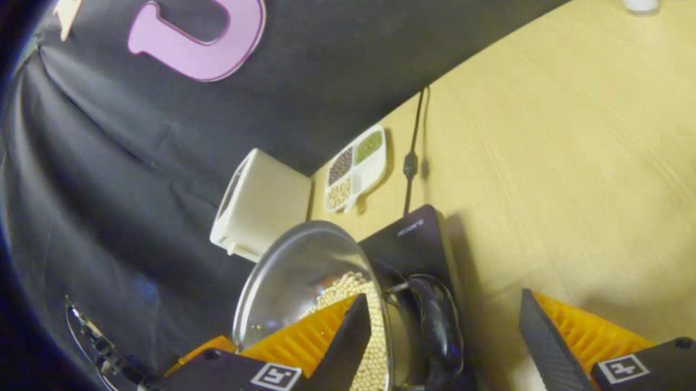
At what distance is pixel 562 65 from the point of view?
0.894 ft

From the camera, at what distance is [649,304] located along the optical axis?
107mm

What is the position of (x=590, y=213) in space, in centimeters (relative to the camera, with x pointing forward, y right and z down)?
(17.9, 19.3, 2.0)

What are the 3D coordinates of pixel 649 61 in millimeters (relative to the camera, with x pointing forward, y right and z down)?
(164, 324, -177)

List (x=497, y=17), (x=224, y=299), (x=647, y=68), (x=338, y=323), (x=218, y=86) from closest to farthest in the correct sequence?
(x=338, y=323) → (x=647, y=68) → (x=497, y=17) → (x=218, y=86) → (x=224, y=299)

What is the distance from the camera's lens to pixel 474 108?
14.47 inches

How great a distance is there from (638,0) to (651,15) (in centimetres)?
3.7

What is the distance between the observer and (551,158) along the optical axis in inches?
9.26

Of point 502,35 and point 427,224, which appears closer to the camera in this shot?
point 427,224

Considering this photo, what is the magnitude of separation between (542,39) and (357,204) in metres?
0.427

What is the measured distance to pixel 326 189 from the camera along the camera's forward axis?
1.816ft

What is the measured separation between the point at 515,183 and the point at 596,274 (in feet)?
0.445

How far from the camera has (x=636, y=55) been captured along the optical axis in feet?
0.594

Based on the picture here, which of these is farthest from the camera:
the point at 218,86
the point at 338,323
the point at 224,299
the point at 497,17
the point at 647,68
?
the point at 224,299

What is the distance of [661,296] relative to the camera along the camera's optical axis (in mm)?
101

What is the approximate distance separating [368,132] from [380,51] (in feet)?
0.550

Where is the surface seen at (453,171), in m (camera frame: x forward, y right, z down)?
(0.339, 0.127, -0.032)

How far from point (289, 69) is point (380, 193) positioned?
290 millimetres

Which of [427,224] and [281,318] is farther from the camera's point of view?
[281,318]

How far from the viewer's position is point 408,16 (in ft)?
1.269

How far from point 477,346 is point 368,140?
410 mm

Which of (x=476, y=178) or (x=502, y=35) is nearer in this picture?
(x=476, y=178)

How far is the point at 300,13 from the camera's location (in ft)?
1.287
